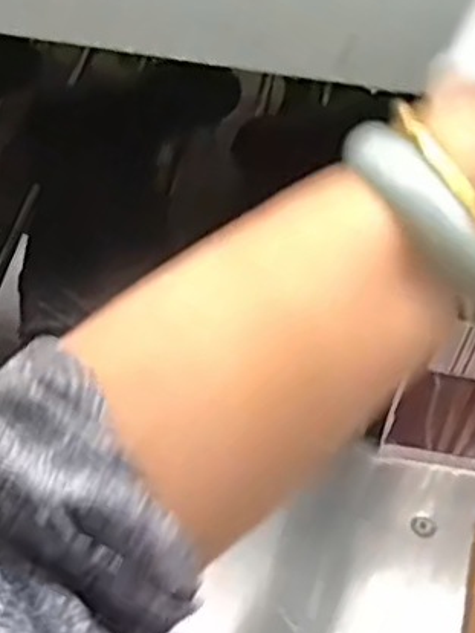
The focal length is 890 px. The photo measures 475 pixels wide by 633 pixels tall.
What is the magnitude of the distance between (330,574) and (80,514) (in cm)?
61.9

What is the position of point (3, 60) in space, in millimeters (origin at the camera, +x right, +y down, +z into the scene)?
(-233, -254, 874)

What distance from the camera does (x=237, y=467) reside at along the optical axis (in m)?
0.275

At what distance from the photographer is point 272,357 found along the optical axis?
27.0 centimetres

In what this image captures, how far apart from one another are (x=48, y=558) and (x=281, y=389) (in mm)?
84

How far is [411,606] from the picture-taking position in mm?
785

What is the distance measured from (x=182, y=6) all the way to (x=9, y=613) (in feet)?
0.964

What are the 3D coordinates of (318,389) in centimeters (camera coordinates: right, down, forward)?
(2.4, 2.2, 27.6)

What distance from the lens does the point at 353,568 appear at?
814 millimetres

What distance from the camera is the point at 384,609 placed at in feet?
2.606

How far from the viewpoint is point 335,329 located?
10.73 inches

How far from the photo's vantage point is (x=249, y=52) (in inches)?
16.76

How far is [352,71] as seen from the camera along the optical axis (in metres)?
0.424

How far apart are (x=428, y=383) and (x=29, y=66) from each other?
1.794ft

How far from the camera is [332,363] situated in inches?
10.82

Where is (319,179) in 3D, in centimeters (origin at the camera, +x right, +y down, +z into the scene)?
(2.6, -4.5, 29.5)
